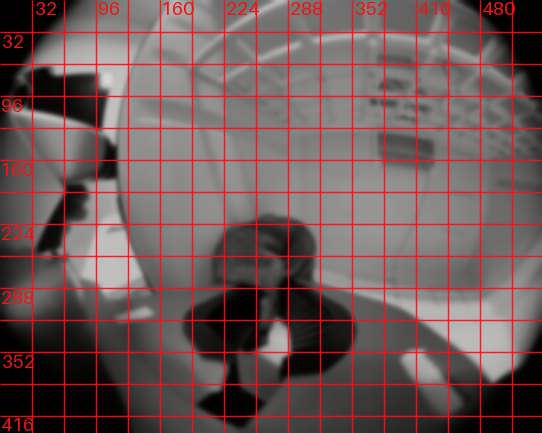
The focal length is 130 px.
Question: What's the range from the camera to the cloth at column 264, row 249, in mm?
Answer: 94

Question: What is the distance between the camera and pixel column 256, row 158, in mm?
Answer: 125

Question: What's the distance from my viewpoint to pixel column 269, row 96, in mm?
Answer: 96

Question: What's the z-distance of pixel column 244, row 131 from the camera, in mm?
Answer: 105

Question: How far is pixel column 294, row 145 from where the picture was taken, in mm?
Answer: 191

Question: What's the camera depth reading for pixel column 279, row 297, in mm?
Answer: 91

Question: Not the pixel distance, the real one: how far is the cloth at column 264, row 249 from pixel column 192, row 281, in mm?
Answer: 63

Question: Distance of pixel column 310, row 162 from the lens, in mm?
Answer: 188

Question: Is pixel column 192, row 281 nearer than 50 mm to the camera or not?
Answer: No.

